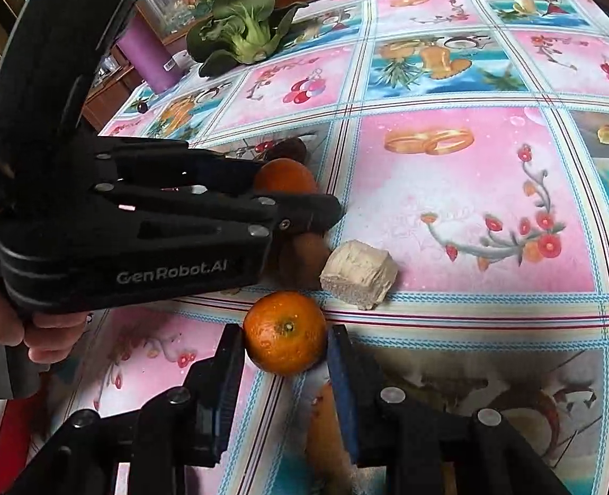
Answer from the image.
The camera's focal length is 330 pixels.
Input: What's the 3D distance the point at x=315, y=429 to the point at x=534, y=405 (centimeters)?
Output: Around 8.2 centimeters.
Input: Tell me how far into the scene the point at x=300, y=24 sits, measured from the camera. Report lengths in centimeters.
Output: Around 39.0 centimeters.
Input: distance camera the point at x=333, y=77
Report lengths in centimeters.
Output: Around 25.6 centimeters.
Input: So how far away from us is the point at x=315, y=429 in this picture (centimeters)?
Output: Around 10.9 centimeters.
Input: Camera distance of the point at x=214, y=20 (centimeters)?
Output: Around 30.6 centimeters.
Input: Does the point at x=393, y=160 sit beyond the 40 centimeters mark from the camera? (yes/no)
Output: No.
